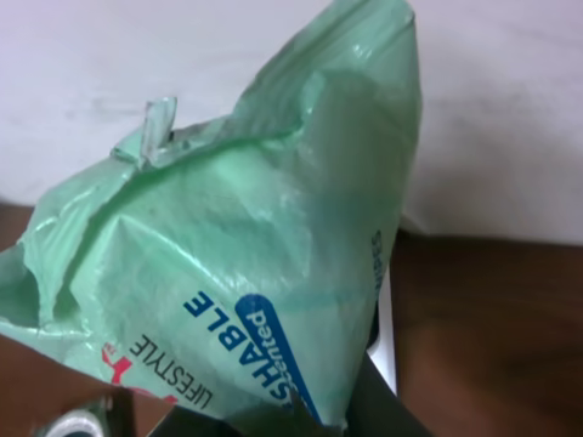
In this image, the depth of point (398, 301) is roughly 31.8 cm.
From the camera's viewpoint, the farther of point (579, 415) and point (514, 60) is point (579, 415).
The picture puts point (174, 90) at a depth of 26.6 cm.
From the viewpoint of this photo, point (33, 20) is 23.6 cm away.
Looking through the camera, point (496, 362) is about 28.2 cm away.
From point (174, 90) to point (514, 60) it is 20.3 cm.
